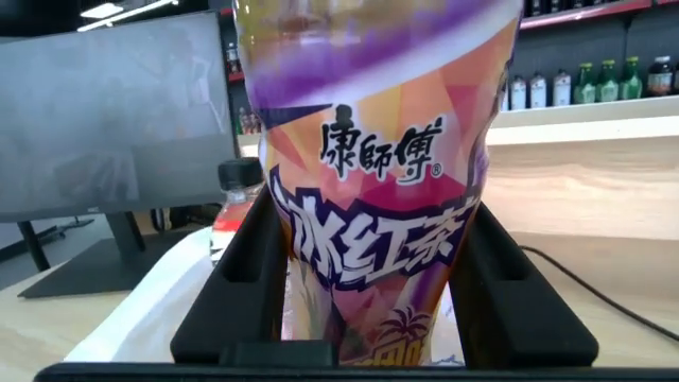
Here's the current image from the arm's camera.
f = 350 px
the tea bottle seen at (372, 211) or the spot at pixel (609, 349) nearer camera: The tea bottle seen at (372, 211)
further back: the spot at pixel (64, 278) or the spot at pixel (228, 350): The spot at pixel (64, 278)
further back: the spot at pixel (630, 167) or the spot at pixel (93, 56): The spot at pixel (93, 56)
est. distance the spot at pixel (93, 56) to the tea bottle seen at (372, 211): 62 centimeters
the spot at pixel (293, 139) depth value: 7 centimeters
